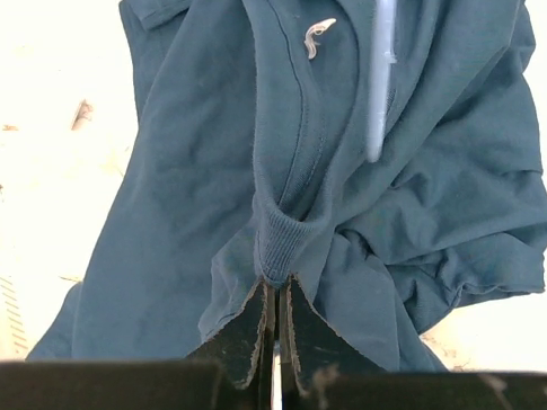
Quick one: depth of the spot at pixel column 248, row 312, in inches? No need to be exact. 4 in
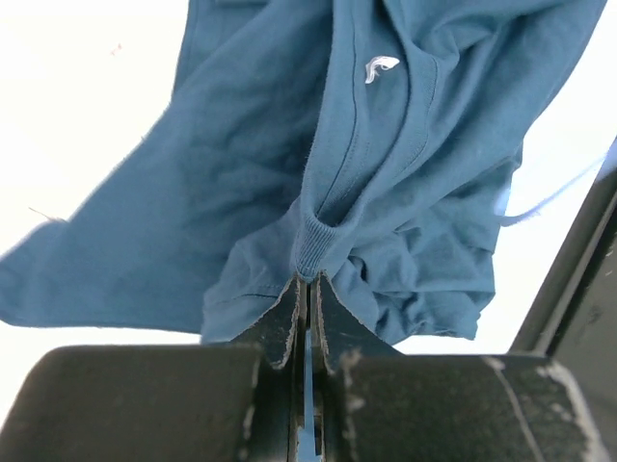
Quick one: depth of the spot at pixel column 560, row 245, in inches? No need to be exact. 11 in
